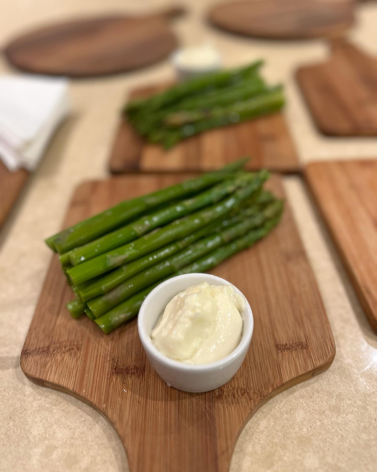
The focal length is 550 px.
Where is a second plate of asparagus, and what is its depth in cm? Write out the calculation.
Location: (204, 105)
Opposite edges: (132, 123), (282, 86)
Apparent size = √((282 − 132)² + (123 − 86)²) = 154 px
Physical size ≈ 16.2 cm
Depth = focal length × physical size / apparent size = 550 × 16.2 / 154 = 57.9 cm
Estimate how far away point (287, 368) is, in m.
0.356
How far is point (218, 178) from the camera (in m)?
0.442
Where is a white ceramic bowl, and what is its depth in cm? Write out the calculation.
Location: (182, 369)
Opposite edges: (157, 287), (219, 386)
Apparent size = √((219 − 157)² + (386 − 287)²) = 117 px
Physical size ≈ 7.2 cm
Depth = focal length × physical size / apparent size = 550 × 7.2 / 117 = 33.8 cm
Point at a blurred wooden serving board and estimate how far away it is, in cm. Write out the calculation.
Location: (206, 147)
Opposite edges: (111, 150), (294, 146)
Apparent size = √((294 − 111)² + (150 − 146)²) = 183 px
Physical size ≈ 17.8 cm
Depth = focal length × physical size / apparent size = 550 × 17.8 / 183 = 53.5 cm
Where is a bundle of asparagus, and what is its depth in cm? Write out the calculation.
Location: (162, 240)
Opposite edges: (70, 283), (266, 191)
Apparent size = √((266 − 70)² + (283 − 191)²) = 217 px
Physical size ≈ 16.0 cm
Depth = focal length × physical size / apparent size = 550 × 16.0 / 217 = 40.6 cm
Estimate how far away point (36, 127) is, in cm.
51.4
